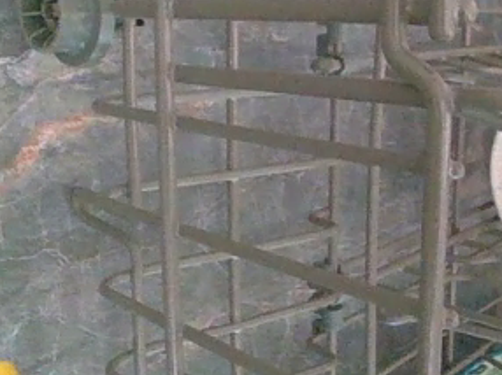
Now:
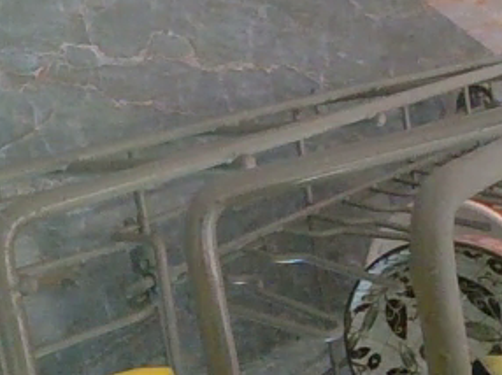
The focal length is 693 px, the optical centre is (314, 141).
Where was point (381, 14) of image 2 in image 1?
out of view
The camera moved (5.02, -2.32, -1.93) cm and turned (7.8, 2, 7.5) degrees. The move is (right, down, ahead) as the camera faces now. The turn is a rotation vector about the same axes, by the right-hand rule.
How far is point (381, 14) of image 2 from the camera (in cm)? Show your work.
Same point in image 1: out of view, so can't triangulate
Estimated depth ≈ 51.7 cm
